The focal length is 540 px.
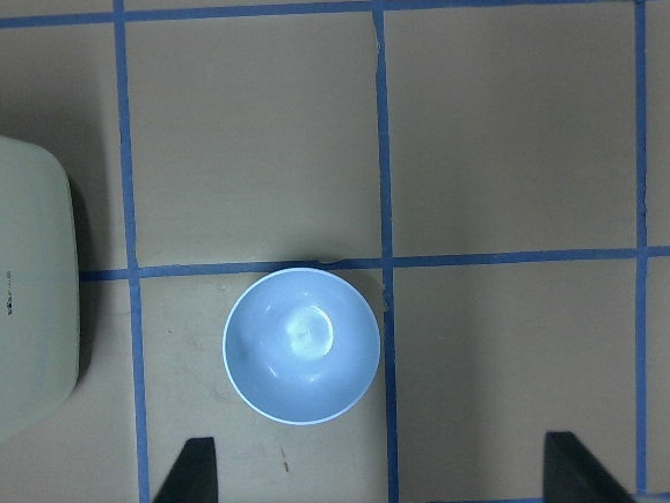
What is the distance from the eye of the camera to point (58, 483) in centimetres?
51.7

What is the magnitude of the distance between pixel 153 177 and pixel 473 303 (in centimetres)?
32.3

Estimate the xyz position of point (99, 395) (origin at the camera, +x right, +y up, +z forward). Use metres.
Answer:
(-0.225, -0.138, 0.513)

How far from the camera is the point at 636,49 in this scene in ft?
1.63

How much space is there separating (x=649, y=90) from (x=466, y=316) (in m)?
0.27

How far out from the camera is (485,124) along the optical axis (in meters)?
0.50

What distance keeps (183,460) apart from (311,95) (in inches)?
16.47

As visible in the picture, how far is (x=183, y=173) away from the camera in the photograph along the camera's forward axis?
504 mm

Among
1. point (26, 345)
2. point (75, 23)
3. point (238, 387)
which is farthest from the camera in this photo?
point (75, 23)

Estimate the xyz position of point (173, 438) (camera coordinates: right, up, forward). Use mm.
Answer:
(-155, -180, 516)

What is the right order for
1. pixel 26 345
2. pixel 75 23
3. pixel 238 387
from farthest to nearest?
pixel 75 23, pixel 238 387, pixel 26 345

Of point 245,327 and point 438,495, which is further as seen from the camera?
point 438,495

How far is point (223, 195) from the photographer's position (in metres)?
0.51

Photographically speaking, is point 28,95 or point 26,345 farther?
point 28,95

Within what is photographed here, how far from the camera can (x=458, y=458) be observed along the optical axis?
0.52 meters

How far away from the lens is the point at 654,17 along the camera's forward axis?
49.6 centimetres

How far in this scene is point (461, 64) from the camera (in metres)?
0.50

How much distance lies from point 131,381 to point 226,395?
9.1 centimetres

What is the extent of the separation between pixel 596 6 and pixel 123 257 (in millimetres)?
499

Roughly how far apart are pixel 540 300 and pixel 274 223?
262mm

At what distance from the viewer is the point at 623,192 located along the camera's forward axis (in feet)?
1.65

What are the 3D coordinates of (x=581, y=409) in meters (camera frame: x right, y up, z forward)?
(0.236, -0.151, 0.513)

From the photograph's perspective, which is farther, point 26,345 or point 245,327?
point 245,327
